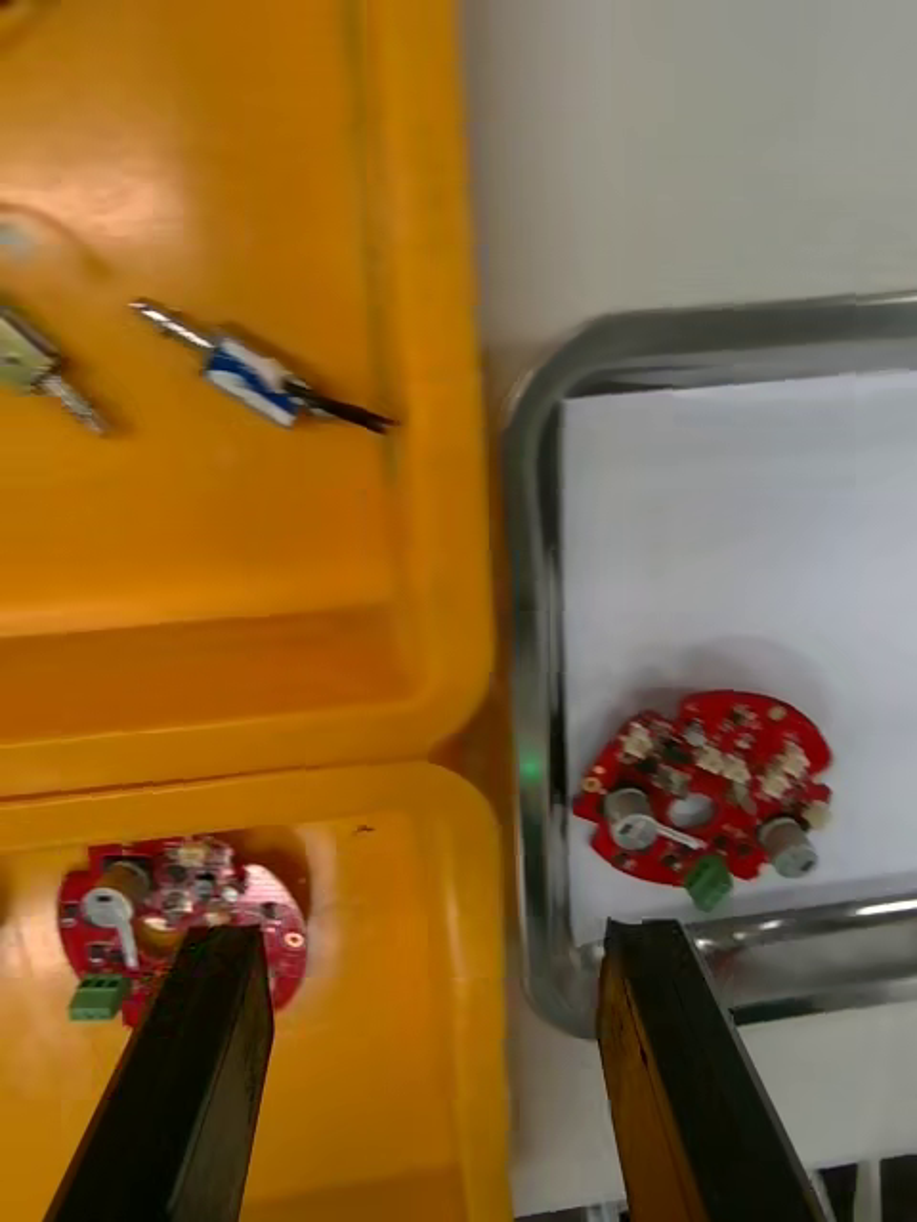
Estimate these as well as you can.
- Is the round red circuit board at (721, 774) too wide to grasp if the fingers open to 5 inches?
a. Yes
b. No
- b. No
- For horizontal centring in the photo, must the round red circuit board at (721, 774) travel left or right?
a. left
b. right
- a. left
